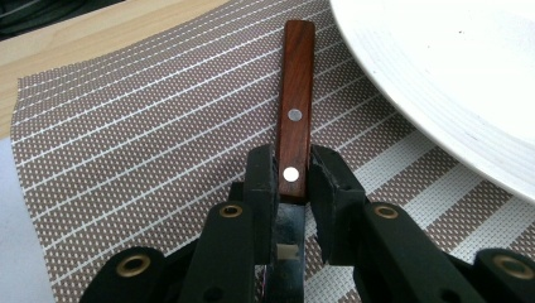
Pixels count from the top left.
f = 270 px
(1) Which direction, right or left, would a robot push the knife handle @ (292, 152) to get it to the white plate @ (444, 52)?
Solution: right
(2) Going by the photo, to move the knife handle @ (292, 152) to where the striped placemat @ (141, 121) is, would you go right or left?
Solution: left
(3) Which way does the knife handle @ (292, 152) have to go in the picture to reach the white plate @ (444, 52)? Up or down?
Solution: up
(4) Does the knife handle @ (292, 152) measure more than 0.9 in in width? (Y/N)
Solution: N
